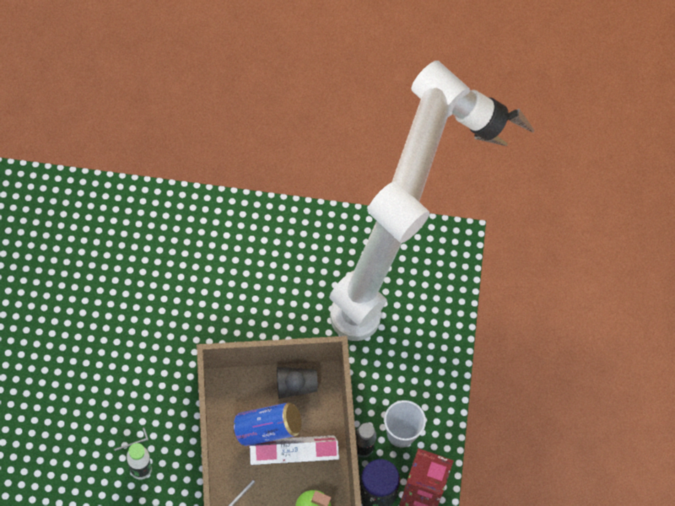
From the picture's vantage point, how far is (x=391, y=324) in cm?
347.2

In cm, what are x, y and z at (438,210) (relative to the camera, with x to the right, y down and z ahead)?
(26.3, -11.1, 434.0)

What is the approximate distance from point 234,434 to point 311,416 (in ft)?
0.531

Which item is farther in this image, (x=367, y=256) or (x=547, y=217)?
(x=547, y=217)

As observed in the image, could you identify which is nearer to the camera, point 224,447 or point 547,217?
point 224,447

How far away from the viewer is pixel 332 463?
10.979 ft

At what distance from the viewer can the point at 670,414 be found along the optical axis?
4150 millimetres

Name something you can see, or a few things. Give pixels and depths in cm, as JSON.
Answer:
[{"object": "jar", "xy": [379, 483], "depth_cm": 321.1}, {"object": "cup", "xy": [404, 422], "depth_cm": 338.5}]

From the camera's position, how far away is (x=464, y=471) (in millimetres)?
4068

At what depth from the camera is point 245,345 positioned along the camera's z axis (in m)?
3.312

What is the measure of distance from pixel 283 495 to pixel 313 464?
8.7cm

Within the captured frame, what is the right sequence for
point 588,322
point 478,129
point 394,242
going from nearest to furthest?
point 394,242 → point 478,129 → point 588,322

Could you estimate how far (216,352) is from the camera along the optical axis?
3.330 meters

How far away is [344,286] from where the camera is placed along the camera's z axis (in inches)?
131.61

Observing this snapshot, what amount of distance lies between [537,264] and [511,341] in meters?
0.227

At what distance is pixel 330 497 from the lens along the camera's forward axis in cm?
322.7

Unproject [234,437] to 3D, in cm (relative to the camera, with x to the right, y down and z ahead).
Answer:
(-20.8, 37.2, 335.8)

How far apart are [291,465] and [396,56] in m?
1.536
